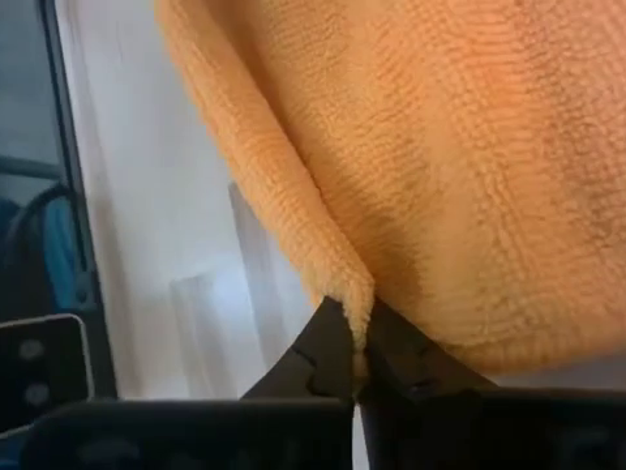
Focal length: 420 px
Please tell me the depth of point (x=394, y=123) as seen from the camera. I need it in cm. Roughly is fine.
10
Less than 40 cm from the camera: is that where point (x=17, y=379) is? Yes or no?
yes
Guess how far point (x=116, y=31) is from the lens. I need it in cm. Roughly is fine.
16
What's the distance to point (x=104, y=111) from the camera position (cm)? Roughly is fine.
17
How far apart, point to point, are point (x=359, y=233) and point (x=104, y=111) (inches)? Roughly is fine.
5
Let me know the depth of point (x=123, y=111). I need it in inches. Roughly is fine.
6
